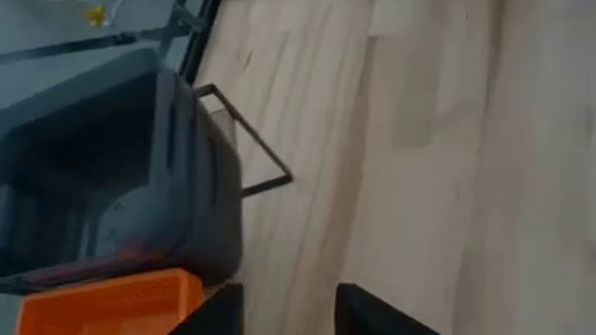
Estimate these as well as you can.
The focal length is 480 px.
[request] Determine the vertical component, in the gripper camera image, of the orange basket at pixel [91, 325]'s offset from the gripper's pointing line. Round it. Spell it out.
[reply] down by fifteen centimetres
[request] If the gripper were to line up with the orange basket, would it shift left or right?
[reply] left
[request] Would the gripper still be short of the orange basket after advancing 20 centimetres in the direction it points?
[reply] yes
